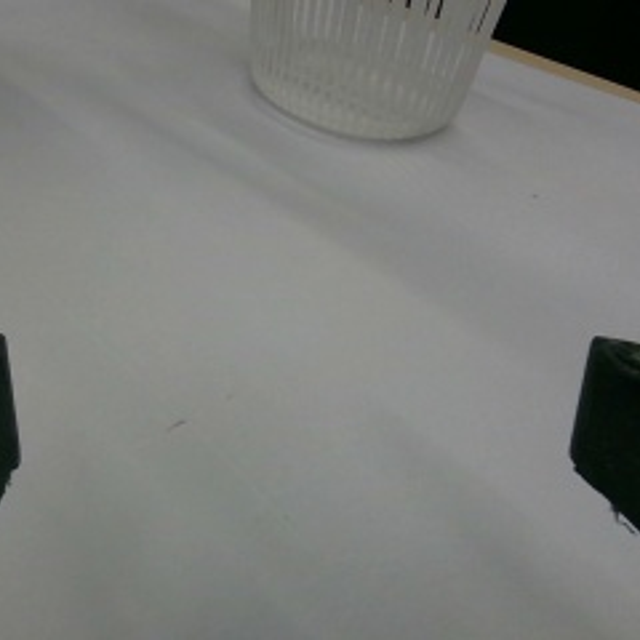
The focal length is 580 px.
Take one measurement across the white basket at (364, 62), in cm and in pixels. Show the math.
Real size ≈ 12.0 cm
Opposite edges: (252, 69), (476, 69)
Size in pixels = 476 − 252 = 224 px
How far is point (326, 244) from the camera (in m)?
0.241
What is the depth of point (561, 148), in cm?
32.0
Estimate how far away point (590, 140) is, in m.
0.330
